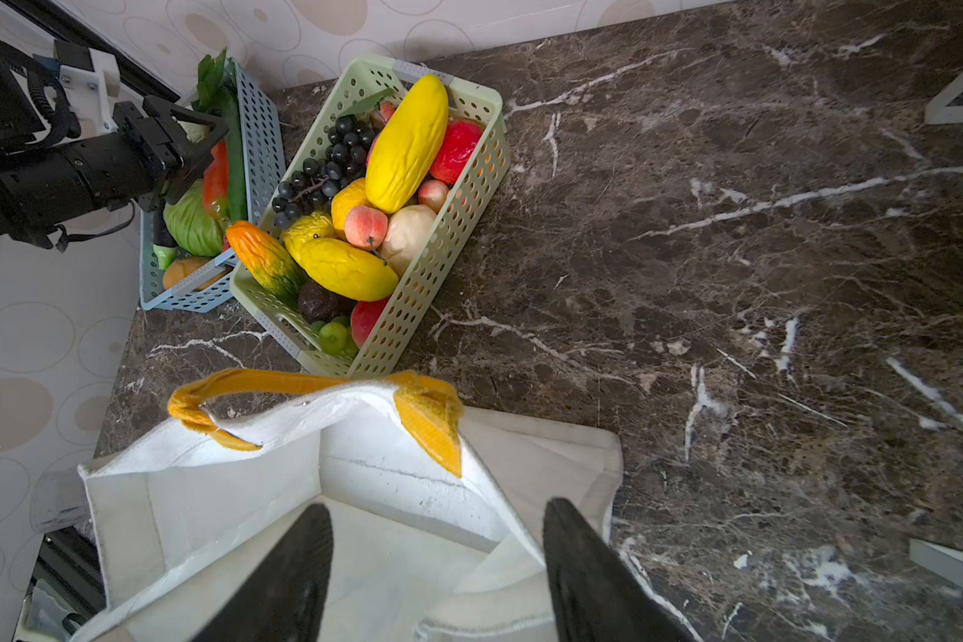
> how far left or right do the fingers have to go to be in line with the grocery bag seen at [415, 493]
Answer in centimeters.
Left 2.0 cm
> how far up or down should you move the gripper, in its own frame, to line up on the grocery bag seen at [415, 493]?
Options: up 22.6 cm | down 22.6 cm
down 22.6 cm
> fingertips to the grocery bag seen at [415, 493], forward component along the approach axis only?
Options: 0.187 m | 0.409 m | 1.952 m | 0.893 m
0.187 m
